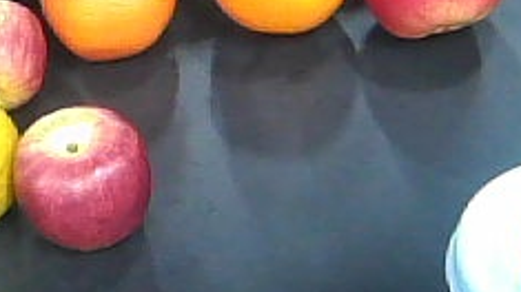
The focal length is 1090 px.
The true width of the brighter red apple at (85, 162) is 7.5 cm.
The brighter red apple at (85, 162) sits 58.7 cm from the camera.
